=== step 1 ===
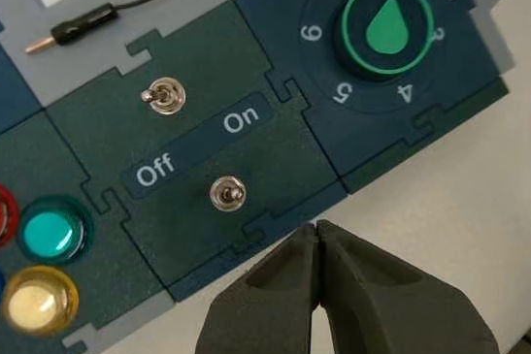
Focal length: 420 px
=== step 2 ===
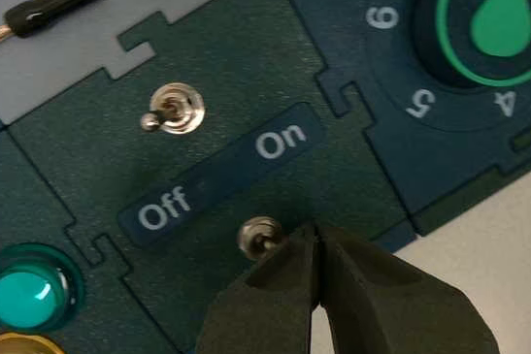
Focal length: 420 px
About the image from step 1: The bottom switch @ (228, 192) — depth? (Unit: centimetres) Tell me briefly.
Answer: About 19.5cm from the camera.
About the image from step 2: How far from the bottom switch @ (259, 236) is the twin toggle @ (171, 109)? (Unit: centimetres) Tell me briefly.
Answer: Looks like 5.1cm.
